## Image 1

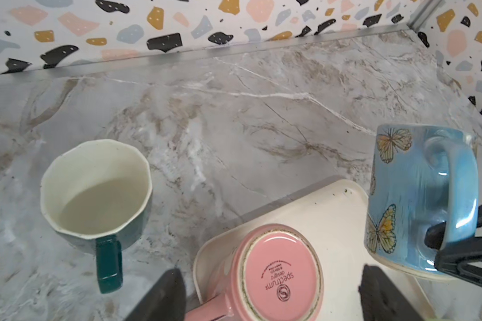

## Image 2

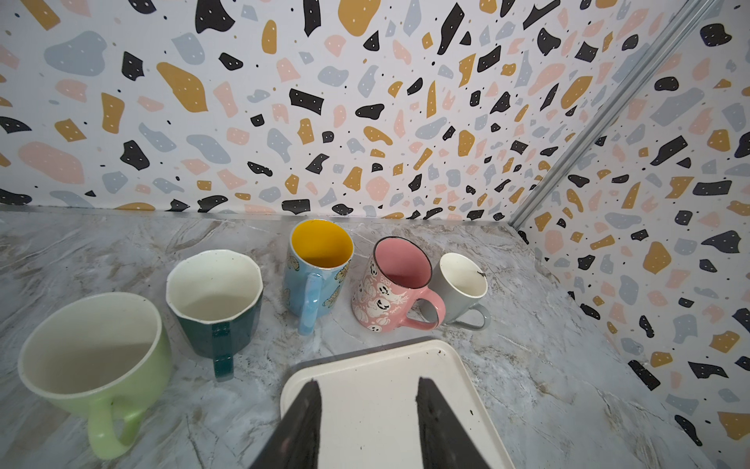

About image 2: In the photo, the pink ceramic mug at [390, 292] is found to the right of the gripper.
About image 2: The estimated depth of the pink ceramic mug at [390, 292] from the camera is 34.0 centimetres.
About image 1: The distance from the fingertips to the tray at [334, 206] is 36.4 centimetres.
